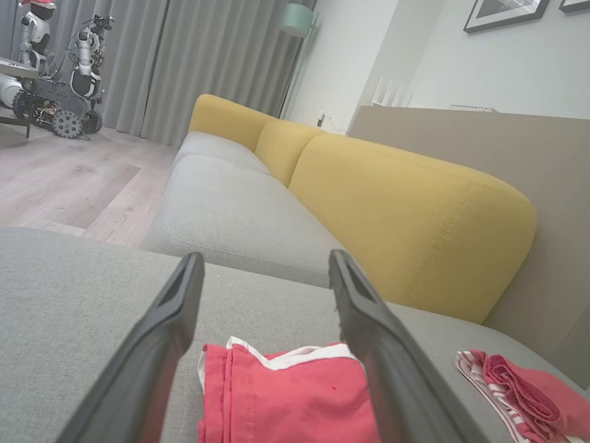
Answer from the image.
Can you tell how far the point at (x=483, y=397) is from the camera? Use cm. Round it. Answer in JSON. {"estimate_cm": 42}
Depth-wise, which is further back, the point at (x=308, y=430) or the point at (x=16, y=52)? Answer in JSON. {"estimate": "point at (x=16, y=52)"}
From this vantage point, how far off is the point at (x=172, y=57)? Use cm. Round it. Answer in JSON. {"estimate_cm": 326}
